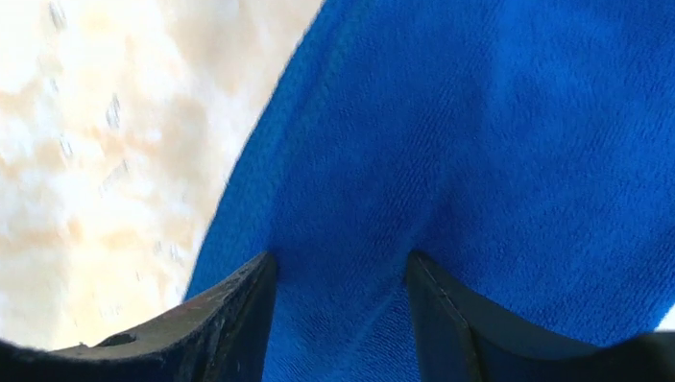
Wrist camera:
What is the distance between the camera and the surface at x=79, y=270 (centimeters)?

17.4 centimeters.

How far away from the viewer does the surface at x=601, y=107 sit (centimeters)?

12.5 centimeters.

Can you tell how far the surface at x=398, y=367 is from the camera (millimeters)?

152 millimeters.

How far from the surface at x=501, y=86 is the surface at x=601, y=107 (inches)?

1.2 inches.

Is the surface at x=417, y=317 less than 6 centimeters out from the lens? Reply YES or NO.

NO.

